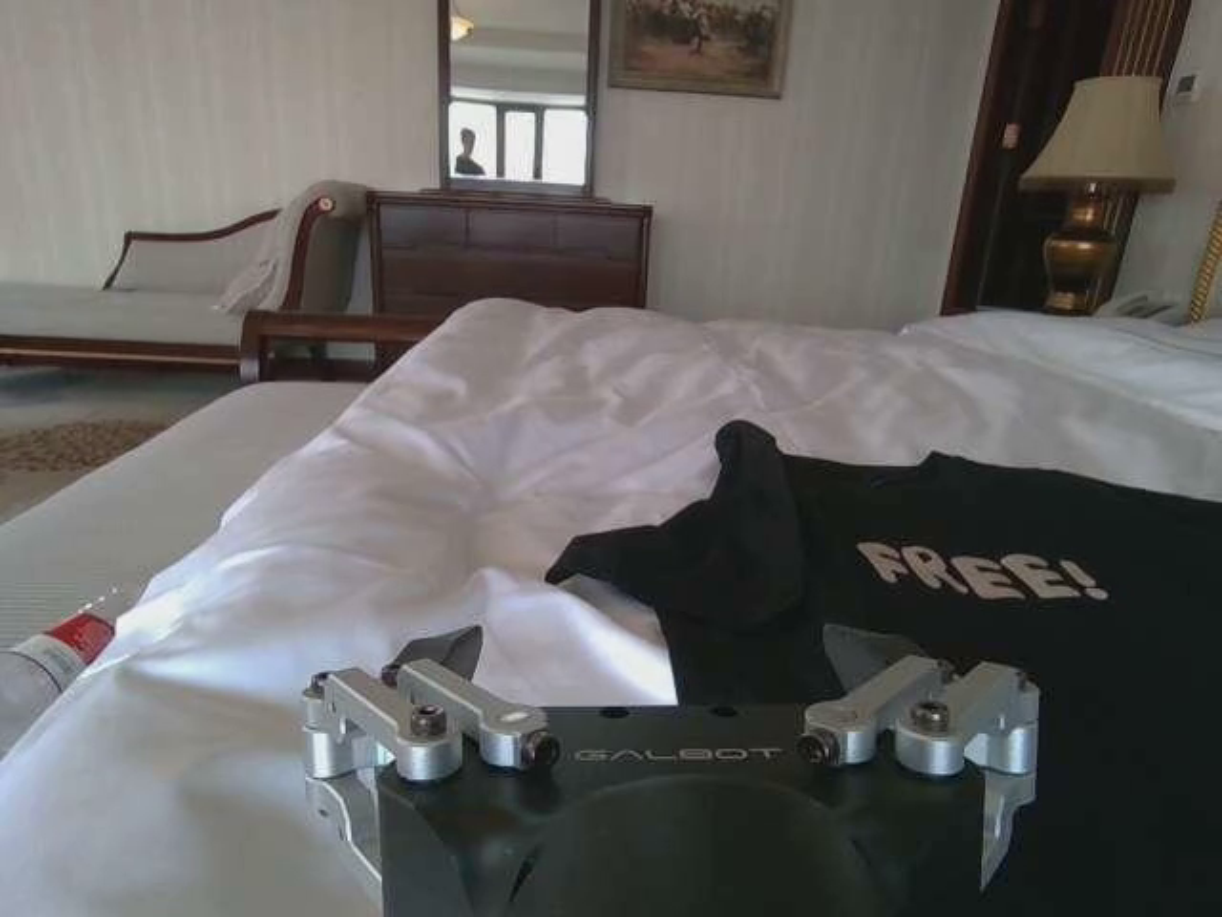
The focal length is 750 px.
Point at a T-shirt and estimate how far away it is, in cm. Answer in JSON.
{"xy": [1075, 581], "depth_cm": 51.2}
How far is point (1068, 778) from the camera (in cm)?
33.5
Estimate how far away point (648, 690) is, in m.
0.379
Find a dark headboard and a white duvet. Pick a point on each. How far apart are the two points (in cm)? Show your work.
Dark headboard: at (447, 249), depth ≈ 308.4 cm
White duvet: at (531, 428), depth ≈ 76.2 cm
Gap across the image ≈ 104.9 cm
Depth gap = 308.4 − 76.2 = 232.2 cm
Distance = √(gap across the image² + depth gap²) = √(104.9² + 232.2²) = 254.8 cm
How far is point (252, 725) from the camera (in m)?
0.294
